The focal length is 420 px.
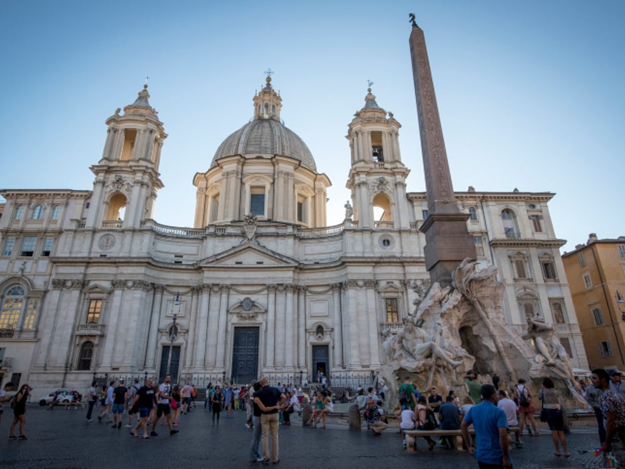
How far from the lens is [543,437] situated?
8920 mm

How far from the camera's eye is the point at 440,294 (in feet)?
41.6

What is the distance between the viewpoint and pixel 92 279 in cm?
2864

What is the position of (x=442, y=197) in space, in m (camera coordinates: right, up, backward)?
(4.30, 1.22, -14.03)

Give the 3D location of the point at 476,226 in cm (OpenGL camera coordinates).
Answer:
(1272, 62, -3292)

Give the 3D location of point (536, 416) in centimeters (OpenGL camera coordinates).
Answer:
(570, -463, -1080)

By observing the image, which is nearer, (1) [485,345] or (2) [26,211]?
(1) [485,345]

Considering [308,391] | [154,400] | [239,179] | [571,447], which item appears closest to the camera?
[571,447]

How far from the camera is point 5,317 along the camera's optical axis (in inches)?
1112

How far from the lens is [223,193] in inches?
1407

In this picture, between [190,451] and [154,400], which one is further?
[154,400]

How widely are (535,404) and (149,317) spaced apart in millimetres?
24266

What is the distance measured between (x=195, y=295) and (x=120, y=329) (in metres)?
5.27

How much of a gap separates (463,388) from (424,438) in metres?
2.46

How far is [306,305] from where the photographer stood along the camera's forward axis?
30154 mm

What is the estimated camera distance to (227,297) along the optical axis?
2945cm

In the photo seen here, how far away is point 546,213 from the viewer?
33.4m

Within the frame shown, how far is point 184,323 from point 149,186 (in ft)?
36.8

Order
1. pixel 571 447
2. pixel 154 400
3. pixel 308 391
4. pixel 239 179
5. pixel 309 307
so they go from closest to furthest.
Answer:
1. pixel 571 447
2. pixel 154 400
3. pixel 308 391
4. pixel 309 307
5. pixel 239 179

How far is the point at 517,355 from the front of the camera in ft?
39.5

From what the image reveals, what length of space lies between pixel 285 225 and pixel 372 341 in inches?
431

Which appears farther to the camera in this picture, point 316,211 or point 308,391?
point 316,211

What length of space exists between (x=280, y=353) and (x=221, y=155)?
2033cm
